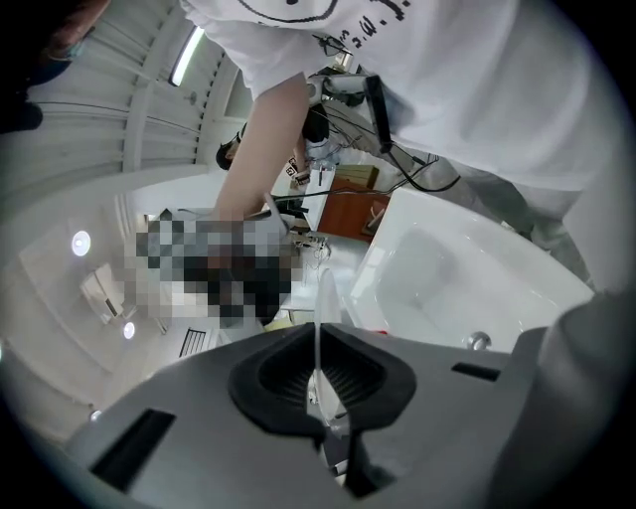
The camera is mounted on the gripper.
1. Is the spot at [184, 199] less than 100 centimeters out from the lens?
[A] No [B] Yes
A
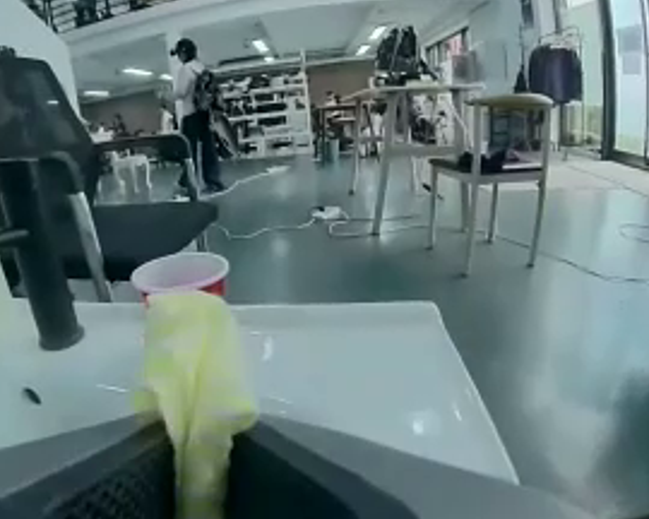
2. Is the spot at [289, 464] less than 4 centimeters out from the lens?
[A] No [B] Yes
A
